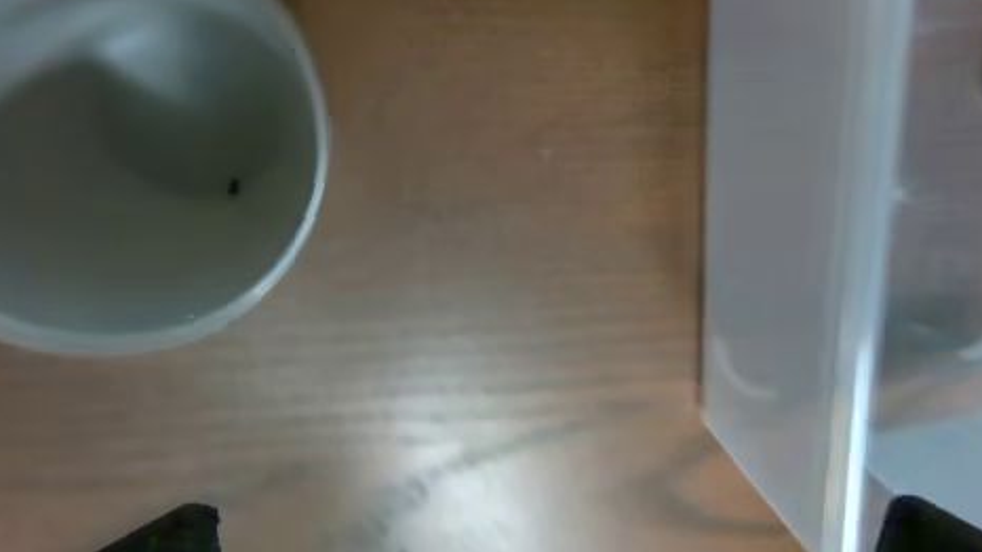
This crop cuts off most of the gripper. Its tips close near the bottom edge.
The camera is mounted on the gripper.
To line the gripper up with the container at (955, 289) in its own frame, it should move 17.5 cm right and 5.0 cm down.
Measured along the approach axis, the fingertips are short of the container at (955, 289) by 18.4 cm.
